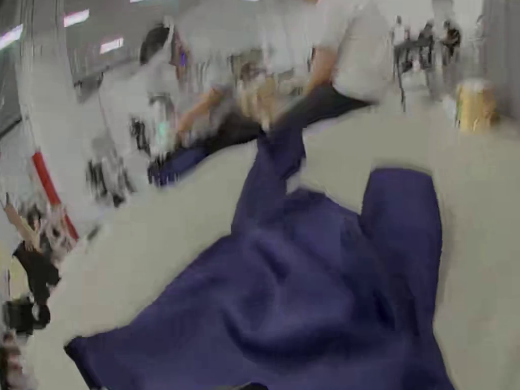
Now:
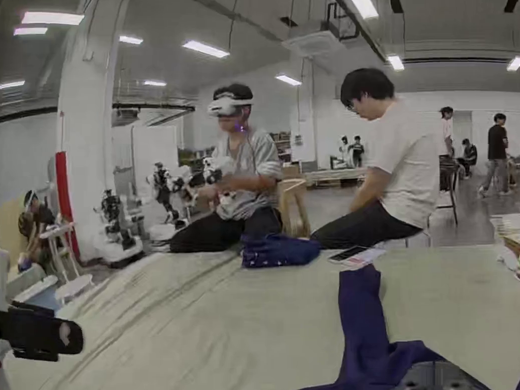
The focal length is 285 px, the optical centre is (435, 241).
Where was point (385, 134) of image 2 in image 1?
[326, 13]
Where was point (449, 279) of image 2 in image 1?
[386, 132]
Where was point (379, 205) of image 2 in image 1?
[330, 86]
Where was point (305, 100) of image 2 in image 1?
[271, 9]
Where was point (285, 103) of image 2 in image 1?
[250, 18]
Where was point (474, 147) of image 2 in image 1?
[456, 28]
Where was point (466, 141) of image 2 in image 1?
[447, 23]
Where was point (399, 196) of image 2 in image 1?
[348, 72]
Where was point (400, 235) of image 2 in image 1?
[348, 109]
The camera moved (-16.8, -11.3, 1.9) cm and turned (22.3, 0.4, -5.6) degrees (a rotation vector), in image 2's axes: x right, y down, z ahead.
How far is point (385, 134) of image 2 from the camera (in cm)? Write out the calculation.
Match in image 1: (326, 13)
Lens distortion: too large to triangulate
Depth ~ 108.9 cm
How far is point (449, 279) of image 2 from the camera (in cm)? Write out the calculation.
Match in image 1: (386, 132)
Lens distortion: too large to triangulate
Depth ~ 79.4 cm
